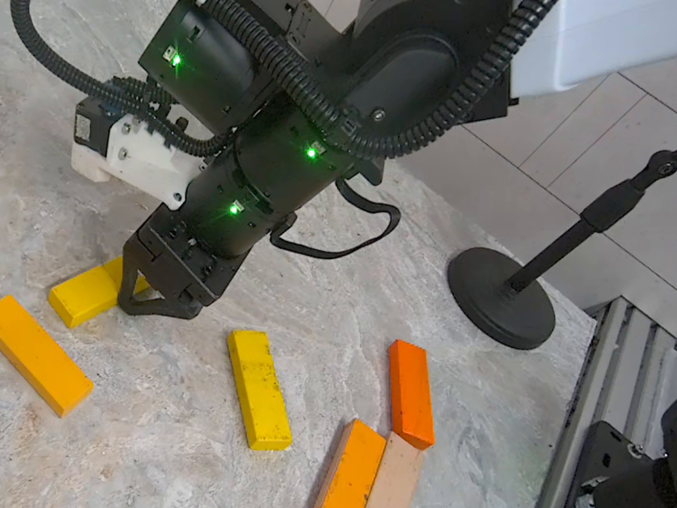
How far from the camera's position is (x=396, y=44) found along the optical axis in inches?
10.85

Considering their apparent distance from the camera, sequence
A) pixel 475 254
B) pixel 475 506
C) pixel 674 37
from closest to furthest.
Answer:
pixel 674 37, pixel 475 506, pixel 475 254

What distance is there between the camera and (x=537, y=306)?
0.68 meters

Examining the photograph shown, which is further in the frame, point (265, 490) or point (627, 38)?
point (265, 490)

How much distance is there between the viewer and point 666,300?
79.7 centimetres

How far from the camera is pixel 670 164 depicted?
22.66 inches

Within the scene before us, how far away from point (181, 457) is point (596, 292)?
60.9 centimetres

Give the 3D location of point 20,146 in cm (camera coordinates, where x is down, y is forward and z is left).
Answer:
(-9.2, 44.7, 27.8)

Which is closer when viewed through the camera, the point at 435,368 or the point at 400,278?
the point at 435,368

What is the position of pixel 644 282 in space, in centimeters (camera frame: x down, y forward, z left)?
(3.8, 79.6, -32.5)

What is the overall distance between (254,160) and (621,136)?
533 mm

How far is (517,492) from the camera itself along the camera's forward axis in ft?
1.70

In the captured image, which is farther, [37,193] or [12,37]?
[12,37]

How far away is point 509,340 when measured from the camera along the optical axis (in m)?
0.63

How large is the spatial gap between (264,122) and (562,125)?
51.8 centimetres

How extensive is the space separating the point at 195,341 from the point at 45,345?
119mm

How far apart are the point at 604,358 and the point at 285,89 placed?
1.714 feet

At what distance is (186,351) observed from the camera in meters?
0.41

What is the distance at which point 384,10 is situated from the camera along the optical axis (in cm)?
27.2

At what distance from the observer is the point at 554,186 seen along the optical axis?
2.572 ft

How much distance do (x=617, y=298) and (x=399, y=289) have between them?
0.33 metres

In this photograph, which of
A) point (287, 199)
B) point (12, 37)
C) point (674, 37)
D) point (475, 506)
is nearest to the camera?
point (674, 37)

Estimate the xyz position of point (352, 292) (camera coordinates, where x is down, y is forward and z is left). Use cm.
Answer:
(3.6, 55.7, -0.7)
